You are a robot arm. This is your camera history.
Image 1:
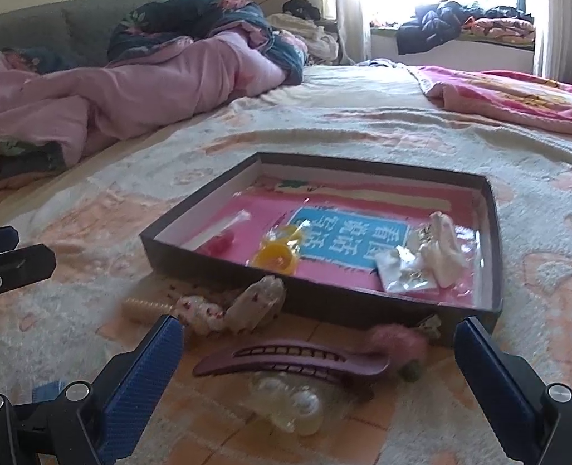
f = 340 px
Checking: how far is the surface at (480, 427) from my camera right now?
It's roughly 146mm from the lens.
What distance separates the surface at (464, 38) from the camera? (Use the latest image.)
It's 2142mm away.
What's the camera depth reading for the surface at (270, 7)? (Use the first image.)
About 2535mm.
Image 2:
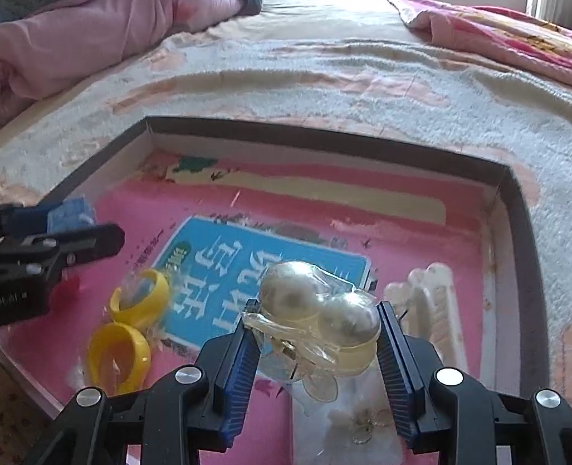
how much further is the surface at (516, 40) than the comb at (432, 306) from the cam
It's 356mm farther away.
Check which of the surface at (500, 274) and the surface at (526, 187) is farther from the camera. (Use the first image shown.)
the surface at (526, 187)
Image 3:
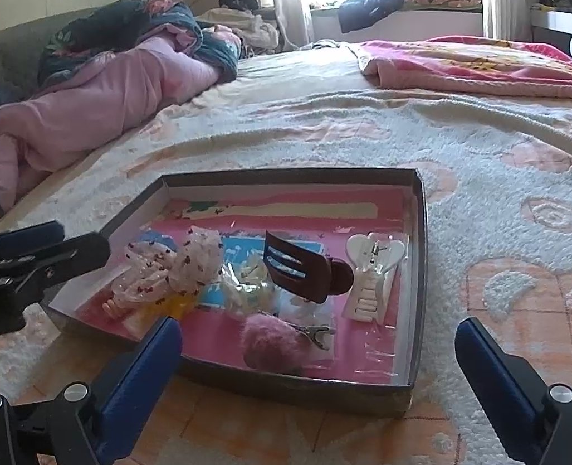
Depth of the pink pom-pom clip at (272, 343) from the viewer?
Somewhere near 173mm.
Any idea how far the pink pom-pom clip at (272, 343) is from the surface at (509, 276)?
I'd say 182mm.
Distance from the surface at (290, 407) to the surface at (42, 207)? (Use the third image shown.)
The distance is about 619mm.
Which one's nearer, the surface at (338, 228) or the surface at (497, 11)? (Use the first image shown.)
The surface at (338, 228) is in front.
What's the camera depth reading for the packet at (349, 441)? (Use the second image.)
109mm.
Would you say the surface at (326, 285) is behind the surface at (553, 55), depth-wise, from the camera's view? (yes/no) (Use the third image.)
no
